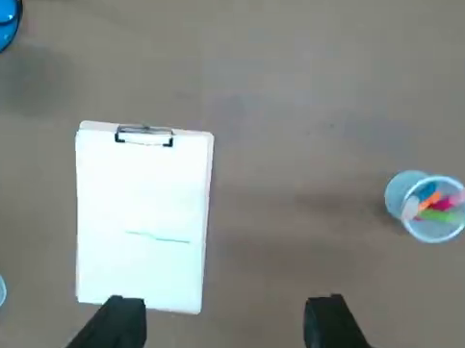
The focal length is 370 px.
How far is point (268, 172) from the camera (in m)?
0.594
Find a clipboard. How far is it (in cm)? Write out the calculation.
Pixel: (144, 176)
Endpoints: (77, 212), (207, 222)
Size in pixels = √((207 − 77)² + (222 − 212)²) = 130 px
Real size ≈ 22.2 cm
Distance = focal length × real size / size in pixels = 370 × 22.2 / 130 = 63.2 cm
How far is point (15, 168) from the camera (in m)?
0.621
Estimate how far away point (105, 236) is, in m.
0.627
